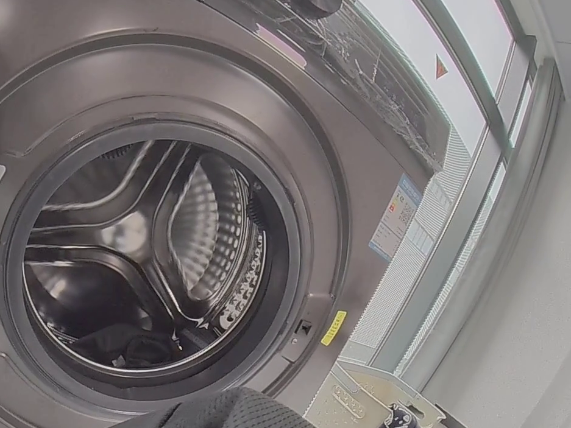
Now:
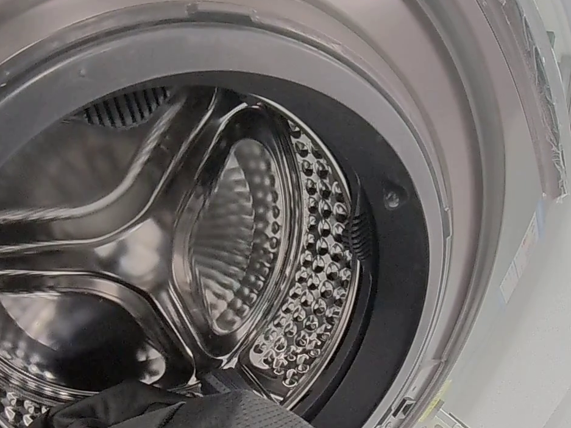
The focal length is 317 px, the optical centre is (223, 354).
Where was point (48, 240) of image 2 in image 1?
[64, 224]
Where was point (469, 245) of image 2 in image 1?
[325, 210]
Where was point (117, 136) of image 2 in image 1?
[116, 154]
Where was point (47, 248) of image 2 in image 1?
[63, 230]
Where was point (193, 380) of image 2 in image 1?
[174, 336]
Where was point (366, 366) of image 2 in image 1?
[268, 295]
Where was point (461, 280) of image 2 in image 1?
[326, 234]
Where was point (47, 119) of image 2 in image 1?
[83, 163]
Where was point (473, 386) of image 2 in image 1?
[458, 378]
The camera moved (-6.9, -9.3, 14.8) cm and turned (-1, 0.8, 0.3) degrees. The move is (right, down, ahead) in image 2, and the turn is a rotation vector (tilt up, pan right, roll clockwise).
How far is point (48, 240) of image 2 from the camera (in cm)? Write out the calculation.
In image 1: (64, 224)
Lens distortion: too large to triangulate
Depth: about 32.4 cm
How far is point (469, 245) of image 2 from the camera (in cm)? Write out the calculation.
In image 1: (325, 210)
Lens distortion: too large to triangulate
Depth: about 18.9 cm
